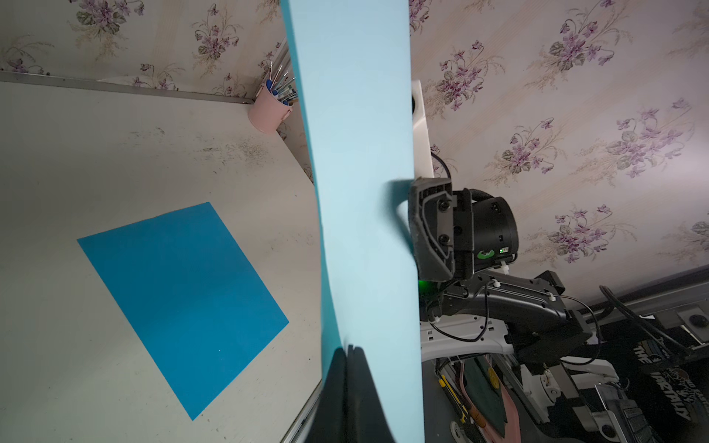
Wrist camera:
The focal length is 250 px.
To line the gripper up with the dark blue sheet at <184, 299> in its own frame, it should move 28 cm left and 22 cm down.
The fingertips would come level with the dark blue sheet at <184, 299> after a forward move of 25 cm.
